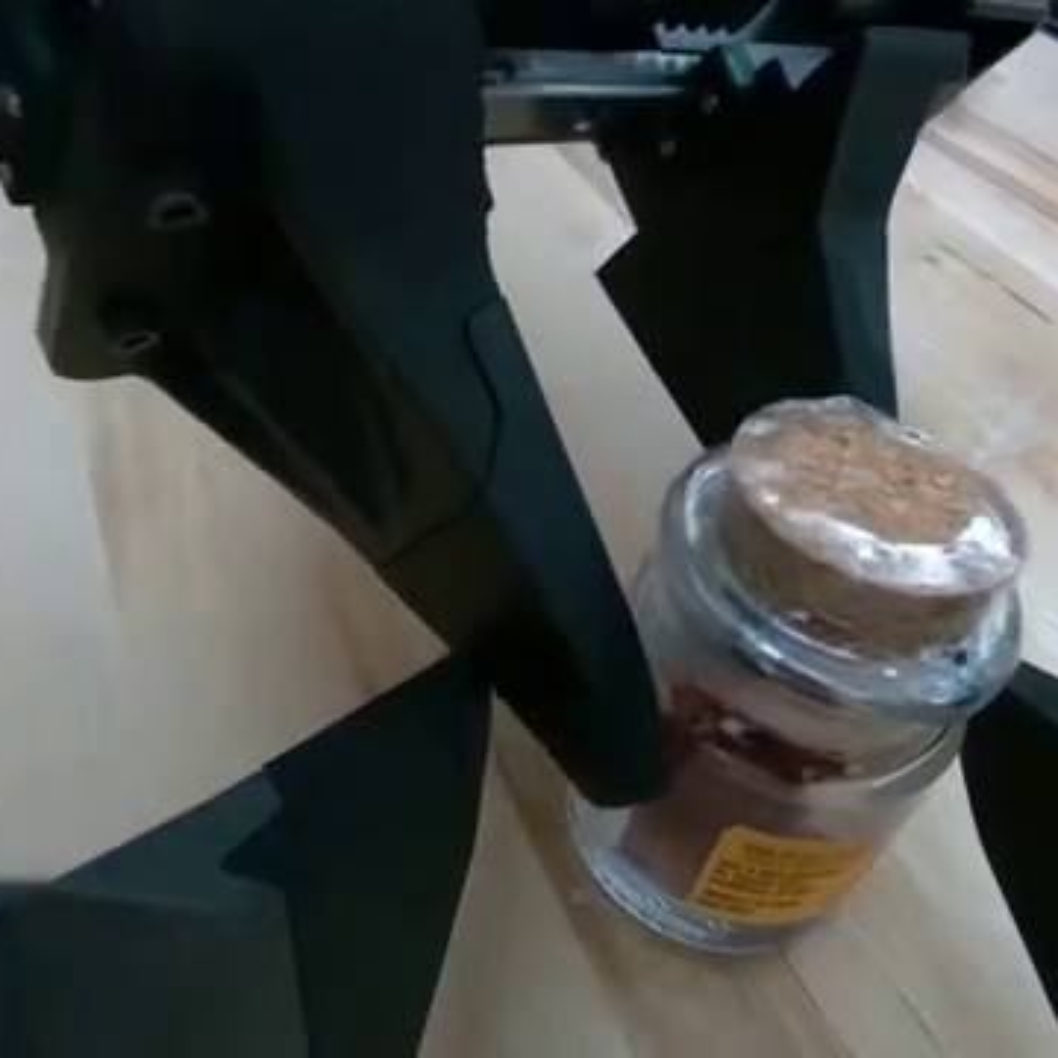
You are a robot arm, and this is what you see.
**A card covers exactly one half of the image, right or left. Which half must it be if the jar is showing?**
left

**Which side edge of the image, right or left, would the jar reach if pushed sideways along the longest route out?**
left

